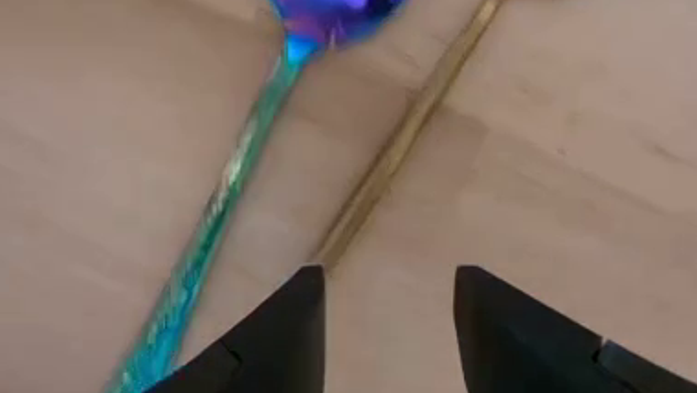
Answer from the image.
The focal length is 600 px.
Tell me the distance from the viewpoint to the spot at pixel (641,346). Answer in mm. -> 166 millimeters.
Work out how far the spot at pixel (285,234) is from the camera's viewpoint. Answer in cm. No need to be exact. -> 17 centimeters.
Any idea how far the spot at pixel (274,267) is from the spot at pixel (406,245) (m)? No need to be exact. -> 0.04 meters.
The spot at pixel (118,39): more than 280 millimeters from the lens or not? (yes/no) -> No.
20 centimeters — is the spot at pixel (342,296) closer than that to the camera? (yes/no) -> Yes.
